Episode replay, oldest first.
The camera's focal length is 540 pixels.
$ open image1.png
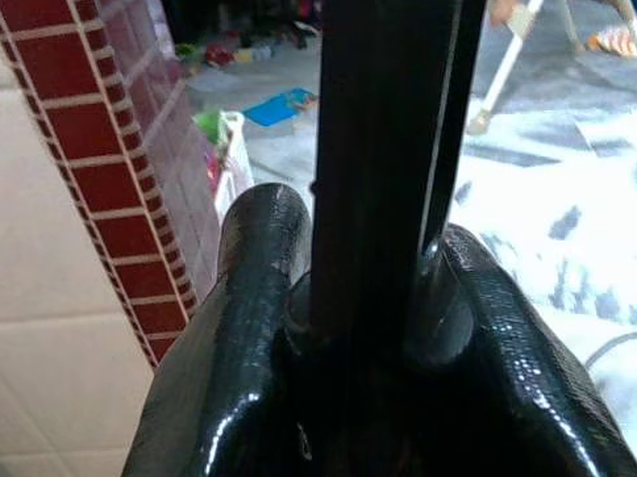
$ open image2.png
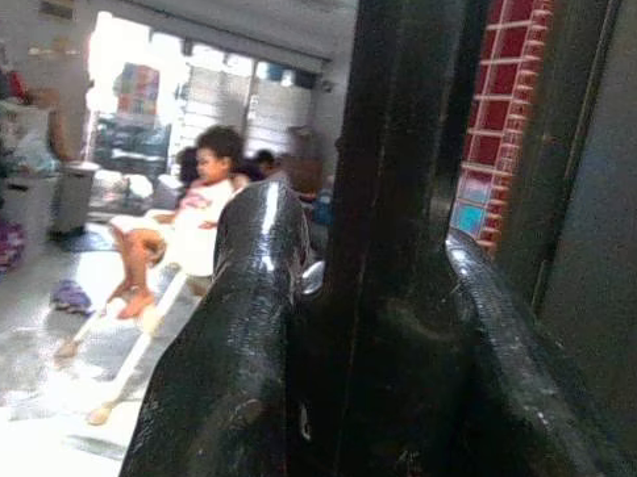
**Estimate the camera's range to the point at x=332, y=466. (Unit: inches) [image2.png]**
2.7 inches

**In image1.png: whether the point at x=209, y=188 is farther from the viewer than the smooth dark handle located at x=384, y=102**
yes

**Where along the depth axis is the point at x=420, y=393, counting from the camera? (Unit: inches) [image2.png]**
2.4 inches

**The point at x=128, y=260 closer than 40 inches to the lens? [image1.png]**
yes

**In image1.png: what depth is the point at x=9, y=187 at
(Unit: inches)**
17.2 inches

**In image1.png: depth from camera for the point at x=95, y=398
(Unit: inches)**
24.2 inches

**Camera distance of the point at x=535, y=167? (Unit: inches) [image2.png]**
33.9 inches

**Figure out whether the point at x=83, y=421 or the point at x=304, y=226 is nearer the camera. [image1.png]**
the point at x=304, y=226

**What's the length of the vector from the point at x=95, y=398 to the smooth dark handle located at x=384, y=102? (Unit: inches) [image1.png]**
25.4 inches

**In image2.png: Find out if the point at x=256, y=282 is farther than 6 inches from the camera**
no

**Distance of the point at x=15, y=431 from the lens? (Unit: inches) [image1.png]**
26.1 inches

